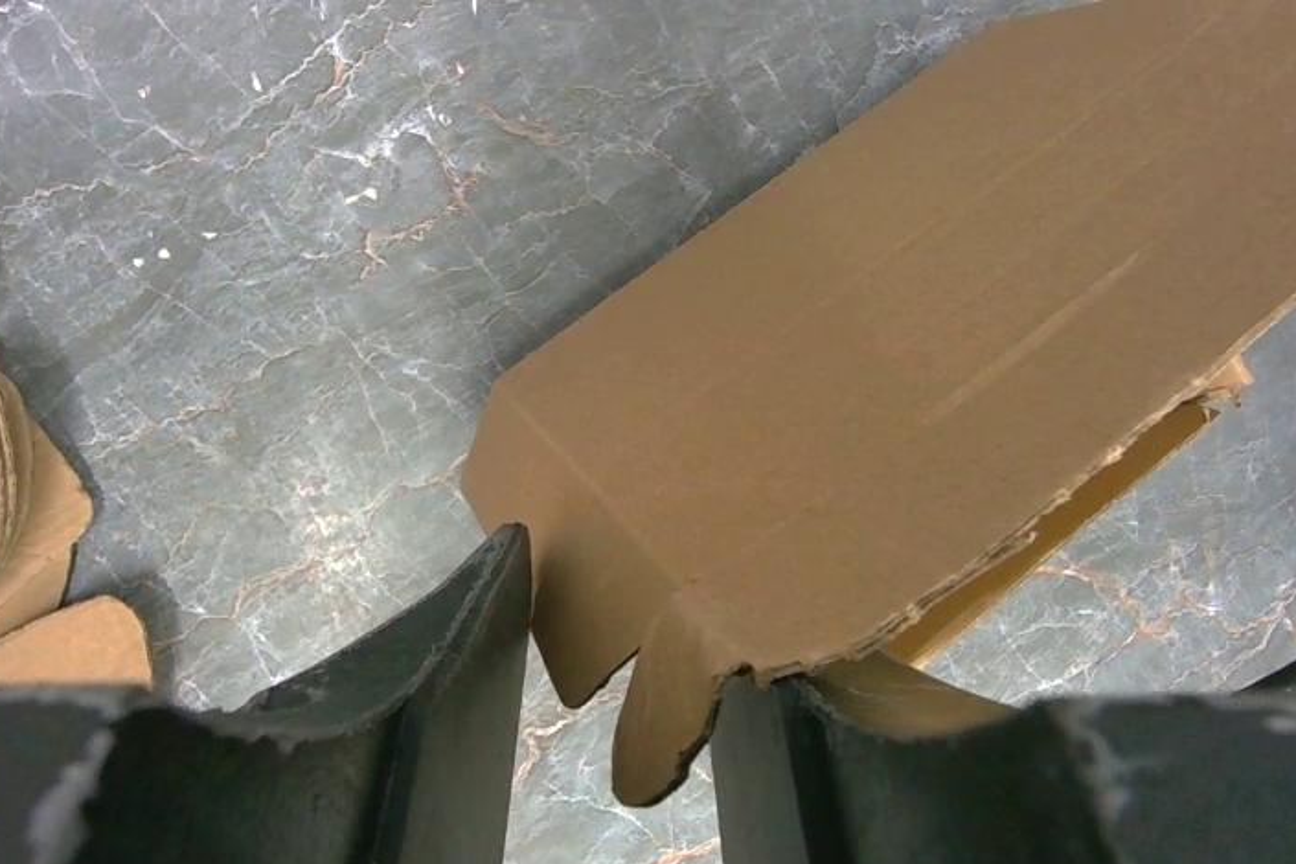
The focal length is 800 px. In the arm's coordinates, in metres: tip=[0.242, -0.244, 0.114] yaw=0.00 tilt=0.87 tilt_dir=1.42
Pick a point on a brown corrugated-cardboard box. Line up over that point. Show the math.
Brown corrugated-cardboard box: pixel (795, 451)
Where the gripper would land: (610, 542)
Gap right in the picture ~ 0.023 m
Gap up in the picture ~ 0.018 m
Picture right, in the arm's axes = (cos(yaw), sin(yaw)) = (cos(0.00), sin(0.00)) = (1.000, 0.000)
Picture up, in the arm's axes = (-sin(yaw), cos(yaw)) = (0.000, 1.000)
Move = gap right * picture right + gap up * picture up = 0.023 * (1.000, 0.000) + 0.018 * (0.000, 1.000) = (0.023, 0.018) m
Goal = tip + move = (0.242, -0.244) + (0.023, 0.018) = (0.265, -0.226) m
Distance to move = sqrt(0.023**2 + 0.018**2) = 0.029 m
Lined up before moving (within 0.02 m)? 0.029 >= 0.02, so no
